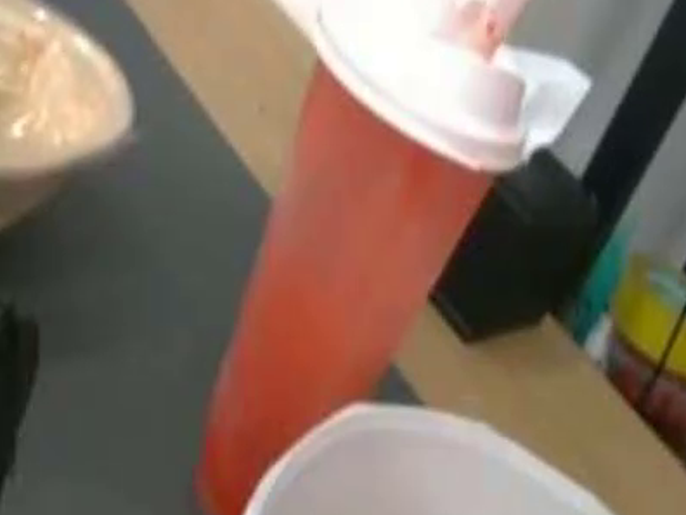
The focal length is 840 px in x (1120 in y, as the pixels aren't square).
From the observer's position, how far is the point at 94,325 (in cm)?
43.9

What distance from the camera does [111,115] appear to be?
44.9 centimetres

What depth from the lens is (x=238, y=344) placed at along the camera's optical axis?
0.37 metres

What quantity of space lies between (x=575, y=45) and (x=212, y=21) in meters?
0.36

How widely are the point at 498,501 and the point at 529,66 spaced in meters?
0.37

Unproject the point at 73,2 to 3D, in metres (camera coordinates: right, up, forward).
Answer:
(-0.218, 0.153, 0.683)

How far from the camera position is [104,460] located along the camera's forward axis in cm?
37.9

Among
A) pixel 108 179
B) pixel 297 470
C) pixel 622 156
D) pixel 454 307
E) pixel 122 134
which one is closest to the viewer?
pixel 297 470

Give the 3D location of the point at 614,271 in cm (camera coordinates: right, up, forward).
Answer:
(32.1, -1.4, 100.9)

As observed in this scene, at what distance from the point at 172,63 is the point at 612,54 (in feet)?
1.54

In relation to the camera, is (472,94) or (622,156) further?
(622,156)

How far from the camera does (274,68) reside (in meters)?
0.80

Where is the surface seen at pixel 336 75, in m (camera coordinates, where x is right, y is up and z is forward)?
(-0.003, 0.049, 0.307)

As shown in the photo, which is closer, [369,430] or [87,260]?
[369,430]

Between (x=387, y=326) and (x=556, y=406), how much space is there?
32.8 cm

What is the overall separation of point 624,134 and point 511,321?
0.828 feet

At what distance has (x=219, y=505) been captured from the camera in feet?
1.27

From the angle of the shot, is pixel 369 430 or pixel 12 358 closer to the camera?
pixel 12 358

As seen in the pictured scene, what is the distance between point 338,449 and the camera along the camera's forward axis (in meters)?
0.32

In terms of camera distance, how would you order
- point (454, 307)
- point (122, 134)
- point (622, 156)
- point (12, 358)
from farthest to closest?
1. point (622, 156)
2. point (454, 307)
3. point (122, 134)
4. point (12, 358)

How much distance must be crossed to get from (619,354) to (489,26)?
2.226 feet

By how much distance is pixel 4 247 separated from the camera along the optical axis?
17.58 inches

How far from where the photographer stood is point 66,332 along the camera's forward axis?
1.396 ft
